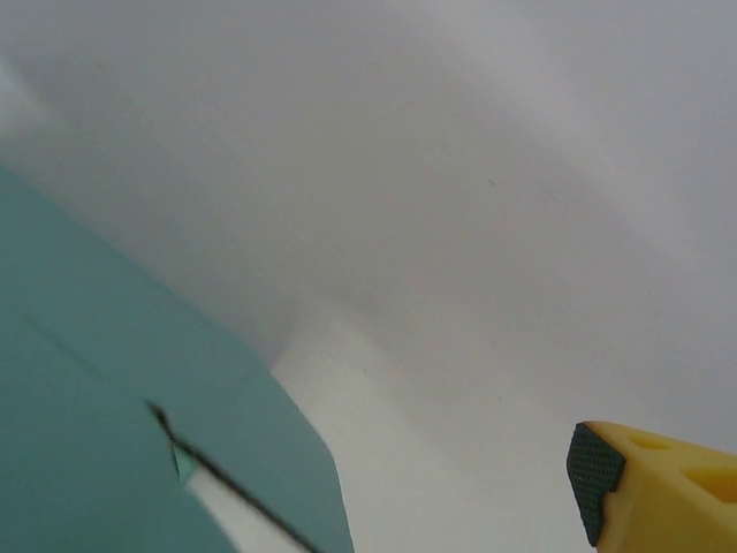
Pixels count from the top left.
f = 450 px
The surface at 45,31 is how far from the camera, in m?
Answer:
0.185 m
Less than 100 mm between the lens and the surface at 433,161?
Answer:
No
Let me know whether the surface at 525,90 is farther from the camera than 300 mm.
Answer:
No
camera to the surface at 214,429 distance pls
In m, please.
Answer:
0.181 m
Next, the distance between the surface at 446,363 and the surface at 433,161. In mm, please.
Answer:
89 mm
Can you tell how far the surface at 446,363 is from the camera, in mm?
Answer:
196 mm
